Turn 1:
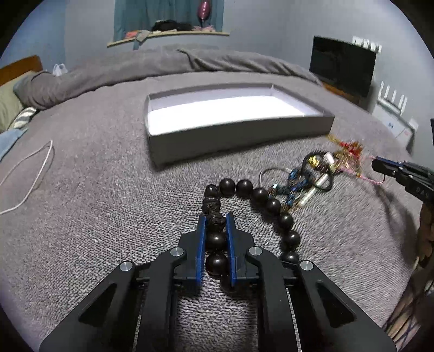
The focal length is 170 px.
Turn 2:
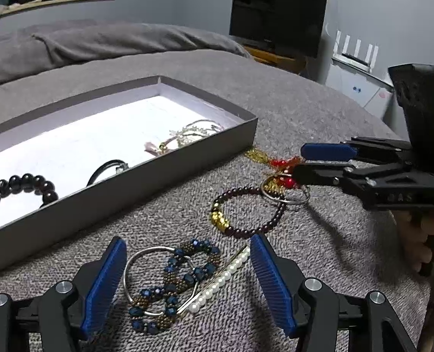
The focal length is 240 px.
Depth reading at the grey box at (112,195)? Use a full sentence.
Looking through the camera, the grey box at (112,195) is about 15.2 centimeters away.
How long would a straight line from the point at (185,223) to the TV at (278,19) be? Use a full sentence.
Taking depth into account, the point at (185,223) and the TV at (278,19) are 155.3 centimeters apart.
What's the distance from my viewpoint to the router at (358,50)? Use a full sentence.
The distance between the lens and the router at (358,50) is 104.8 centimeters.
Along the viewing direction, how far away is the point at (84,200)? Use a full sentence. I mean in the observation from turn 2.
The z-distance from the camera to the point at (84,200) is 13.4 centimeters.
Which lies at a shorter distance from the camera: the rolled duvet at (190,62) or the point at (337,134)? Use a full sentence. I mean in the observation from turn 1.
Looking at the rolled duvet at (190,62) and the point at (337,134), what sits nearer the lens is the point at (337,134).
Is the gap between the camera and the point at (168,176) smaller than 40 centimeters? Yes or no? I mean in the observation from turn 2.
yes
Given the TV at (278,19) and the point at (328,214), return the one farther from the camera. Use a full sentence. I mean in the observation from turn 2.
Comparing the point at (328,214) and the TV at (278,19), the more distant object is the TV at (278,19).
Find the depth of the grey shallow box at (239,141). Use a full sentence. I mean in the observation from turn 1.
Looking through the camera, the grey shallow box at (239,141) is about 18.3 centimeters away.
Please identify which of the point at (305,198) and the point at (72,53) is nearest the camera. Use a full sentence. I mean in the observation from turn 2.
Between the point at (72,53) and the point at (305,198), the nearer to the camera turns out to be the point at (305,198).
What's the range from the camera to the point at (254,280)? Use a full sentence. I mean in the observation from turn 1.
In camera coordinates, the point at (254,280) has a depth of 6.2 centimeters.
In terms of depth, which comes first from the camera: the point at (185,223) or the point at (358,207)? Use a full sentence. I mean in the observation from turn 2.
In the depth comparison of the point at (185,223) and the point at (358,207), the closer one is the point at (185,223).
